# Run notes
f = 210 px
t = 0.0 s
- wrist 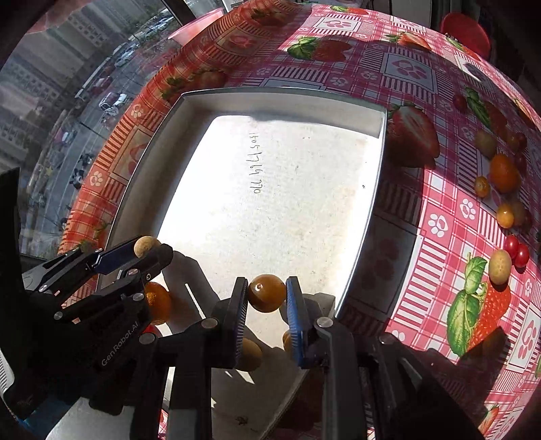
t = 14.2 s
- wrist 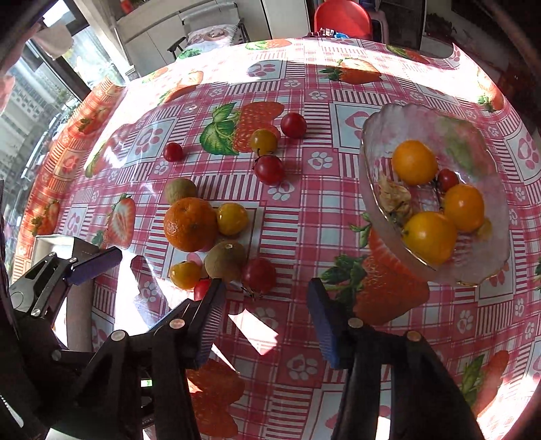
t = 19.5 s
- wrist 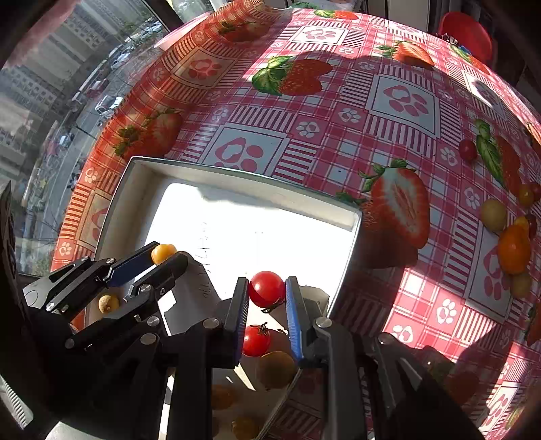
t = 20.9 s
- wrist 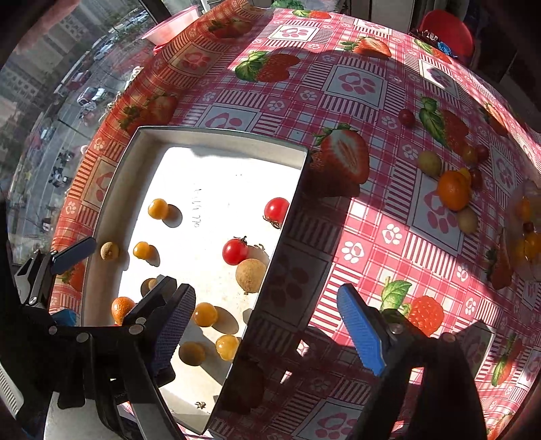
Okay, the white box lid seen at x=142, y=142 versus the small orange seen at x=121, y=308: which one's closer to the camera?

small orange

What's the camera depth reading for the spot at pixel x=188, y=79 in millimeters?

243

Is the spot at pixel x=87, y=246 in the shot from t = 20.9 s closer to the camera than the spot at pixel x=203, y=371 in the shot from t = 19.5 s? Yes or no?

No

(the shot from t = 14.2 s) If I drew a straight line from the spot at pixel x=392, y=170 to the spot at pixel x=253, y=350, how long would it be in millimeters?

169

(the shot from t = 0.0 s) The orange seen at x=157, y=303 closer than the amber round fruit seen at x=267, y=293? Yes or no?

No

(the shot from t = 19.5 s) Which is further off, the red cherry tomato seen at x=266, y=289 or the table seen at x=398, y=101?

table

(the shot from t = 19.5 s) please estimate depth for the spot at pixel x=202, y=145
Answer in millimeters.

189

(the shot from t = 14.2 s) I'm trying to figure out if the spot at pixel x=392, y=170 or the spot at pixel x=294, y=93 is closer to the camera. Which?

spot at pixel x=392, y=170

